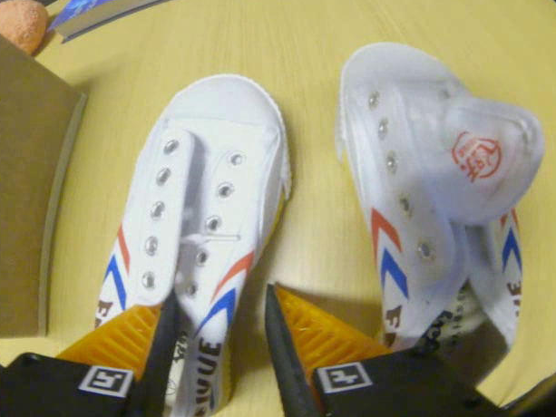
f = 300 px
Tell me whether the surface at x=134, y=33 is closer to the camera than the surface at x=40, y=141.
no
The surface at x=198, y=237 closer than 60 mm to the lens?
no
the surface at x=68, y=315 vs the surface at x=181, y=70, which is further away
the surface at x=181, y=70
Need depth of the surface at x=82, y=271 from the camera. Use mm.
190 mm
Can you tell how far the surface at x=35, y=9 is from the camera? Use mm.
254 mm
